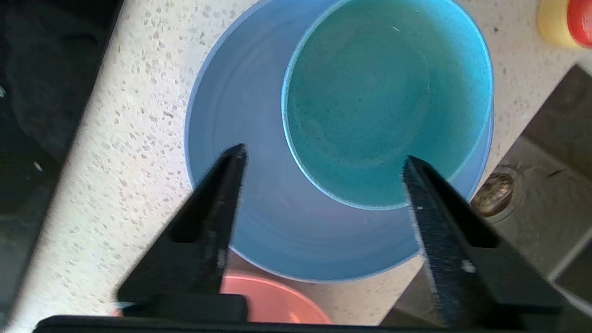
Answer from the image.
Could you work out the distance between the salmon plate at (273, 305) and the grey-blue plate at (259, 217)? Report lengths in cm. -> About 7.7 centimetres apart.
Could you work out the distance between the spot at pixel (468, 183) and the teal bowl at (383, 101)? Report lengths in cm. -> About 8.8 centimetres apart.
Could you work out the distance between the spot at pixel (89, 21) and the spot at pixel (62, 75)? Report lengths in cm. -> About 3.3 centimetres apart.
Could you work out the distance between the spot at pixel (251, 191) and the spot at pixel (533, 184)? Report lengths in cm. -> About 56.2 centimetres apart.
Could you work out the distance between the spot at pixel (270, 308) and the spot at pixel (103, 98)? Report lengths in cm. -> About 18.2 centimetres apart.
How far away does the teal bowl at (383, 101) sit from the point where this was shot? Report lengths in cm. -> The teal bowl at (383, 101) sits about 19.9 centimetres away.
